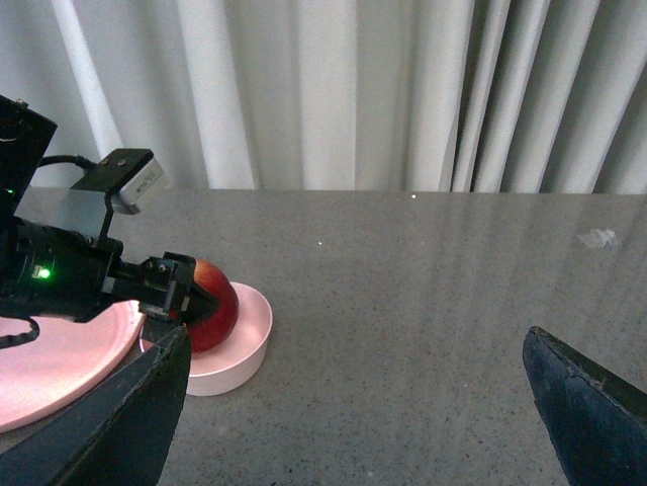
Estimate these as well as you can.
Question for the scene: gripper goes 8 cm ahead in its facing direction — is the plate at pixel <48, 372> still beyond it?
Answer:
Yes
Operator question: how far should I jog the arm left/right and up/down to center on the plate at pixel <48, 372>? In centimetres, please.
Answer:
Left 27.0 cm, down 22.2 cm
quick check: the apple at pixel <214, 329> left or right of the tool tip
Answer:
Left
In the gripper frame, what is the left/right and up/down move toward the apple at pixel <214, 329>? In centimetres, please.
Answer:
Left 10.6 cm, down 17.5 cm
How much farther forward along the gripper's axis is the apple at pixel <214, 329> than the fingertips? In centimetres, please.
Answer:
~19.9 cm
